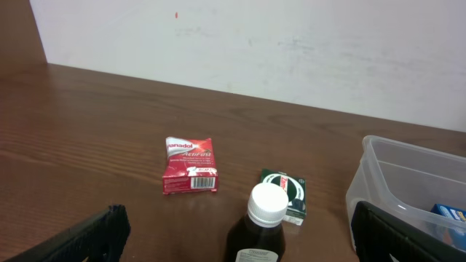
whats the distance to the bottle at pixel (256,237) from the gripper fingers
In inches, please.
Approximately 4.1 inches.
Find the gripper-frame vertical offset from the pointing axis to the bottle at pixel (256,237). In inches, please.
Down: 3.3 inches.
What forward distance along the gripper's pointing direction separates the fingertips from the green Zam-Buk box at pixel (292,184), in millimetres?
Approximately 183 millimetres.
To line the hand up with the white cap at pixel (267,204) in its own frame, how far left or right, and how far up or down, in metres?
Right: 0.025 metres; down: 0.053 metres.
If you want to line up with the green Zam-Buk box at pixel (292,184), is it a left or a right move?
Right.
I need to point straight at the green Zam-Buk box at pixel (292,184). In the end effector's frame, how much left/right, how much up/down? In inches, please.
Right: 3.0 inches; down: 5.2 inches.
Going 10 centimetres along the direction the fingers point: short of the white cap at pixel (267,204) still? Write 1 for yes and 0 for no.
0
